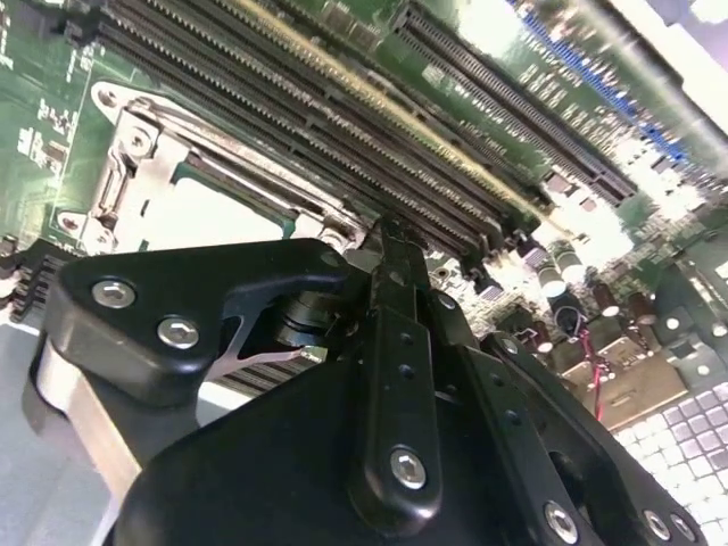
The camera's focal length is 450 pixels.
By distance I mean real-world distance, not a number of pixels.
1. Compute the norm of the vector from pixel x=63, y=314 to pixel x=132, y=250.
approx. 10.9 centimetres
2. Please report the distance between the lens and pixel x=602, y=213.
approx. 15.4 centimetres
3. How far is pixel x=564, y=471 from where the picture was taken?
approx. 9.3 centimetres
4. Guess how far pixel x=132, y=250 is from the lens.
approx. 16.6 centimetres
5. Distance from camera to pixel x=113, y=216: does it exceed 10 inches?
no
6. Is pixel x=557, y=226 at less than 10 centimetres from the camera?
no
